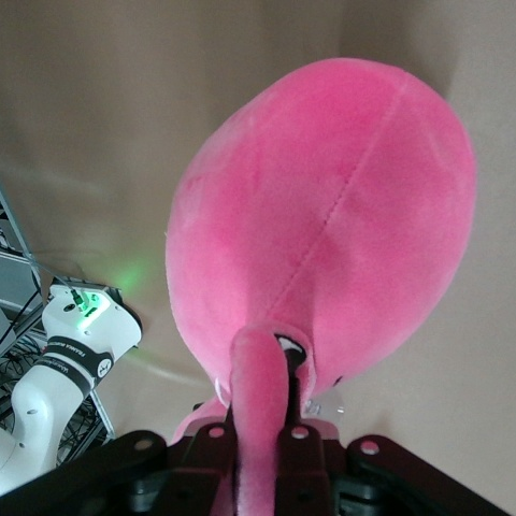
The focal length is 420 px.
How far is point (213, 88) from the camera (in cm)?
51.4
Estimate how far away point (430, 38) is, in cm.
41.2
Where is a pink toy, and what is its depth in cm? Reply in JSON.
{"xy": [320, 219], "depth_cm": 16.3}
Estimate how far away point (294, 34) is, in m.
0.448
